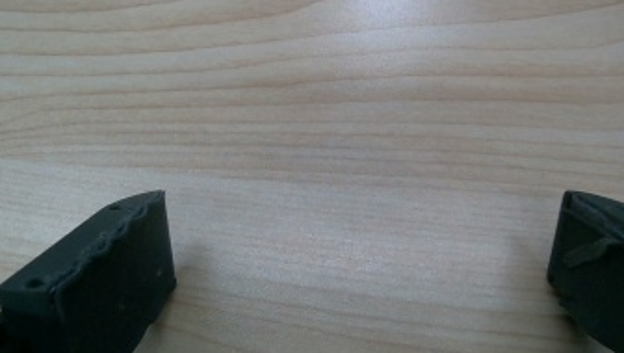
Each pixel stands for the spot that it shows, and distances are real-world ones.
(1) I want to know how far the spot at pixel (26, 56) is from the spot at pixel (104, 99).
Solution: approx 1.4 inches
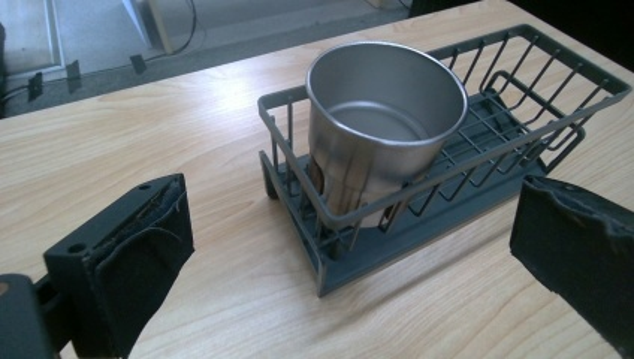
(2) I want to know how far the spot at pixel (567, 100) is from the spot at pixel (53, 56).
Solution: approx 73.6 inches
